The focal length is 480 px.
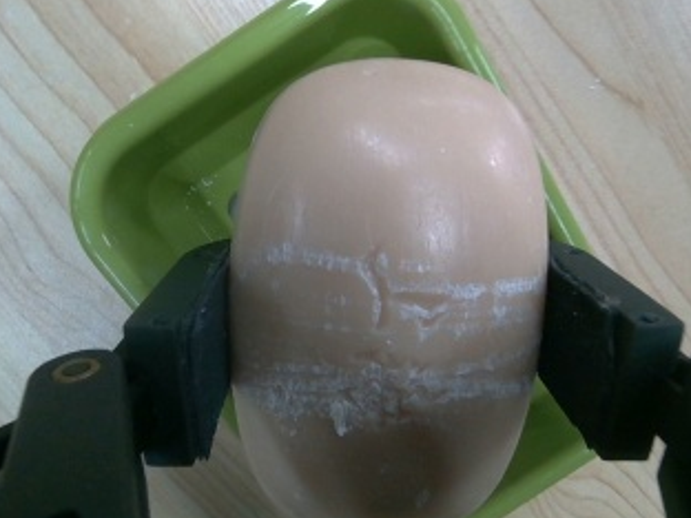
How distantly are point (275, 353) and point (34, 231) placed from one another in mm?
92

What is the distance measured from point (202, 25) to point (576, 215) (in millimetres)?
121

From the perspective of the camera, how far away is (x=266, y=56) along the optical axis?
0.321 ft

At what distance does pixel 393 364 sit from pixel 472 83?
0.050 meters

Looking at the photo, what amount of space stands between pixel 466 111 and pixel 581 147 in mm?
83

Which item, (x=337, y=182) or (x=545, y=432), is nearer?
(x=337, y=182)

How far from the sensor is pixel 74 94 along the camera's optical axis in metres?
0.127

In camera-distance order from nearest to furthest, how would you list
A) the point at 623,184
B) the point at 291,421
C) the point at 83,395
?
the point at 83,395 < the point at 291,421 < the point at 623,184

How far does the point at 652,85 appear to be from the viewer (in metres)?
0.141

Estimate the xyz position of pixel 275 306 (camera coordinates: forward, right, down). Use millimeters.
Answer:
(80, -11, 8)

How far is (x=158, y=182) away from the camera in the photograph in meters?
0.118

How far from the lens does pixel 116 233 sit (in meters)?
0.102

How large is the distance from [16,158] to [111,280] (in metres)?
0.056

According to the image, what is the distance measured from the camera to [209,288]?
0.078m

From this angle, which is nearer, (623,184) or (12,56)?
(12,56)

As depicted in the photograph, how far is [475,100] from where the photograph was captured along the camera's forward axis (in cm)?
8.0

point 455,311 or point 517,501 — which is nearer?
point 455,311

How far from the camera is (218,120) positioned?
0.115 metres

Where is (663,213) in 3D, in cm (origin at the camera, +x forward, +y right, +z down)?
(15.0, 10.1, -1.4)

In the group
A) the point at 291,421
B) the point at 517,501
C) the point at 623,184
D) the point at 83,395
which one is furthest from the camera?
the point at 623,184

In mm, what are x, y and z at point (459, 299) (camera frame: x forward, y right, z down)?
(76, 18, 6)

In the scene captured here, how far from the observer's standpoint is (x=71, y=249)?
13.3 cm

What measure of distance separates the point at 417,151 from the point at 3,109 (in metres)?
0.115
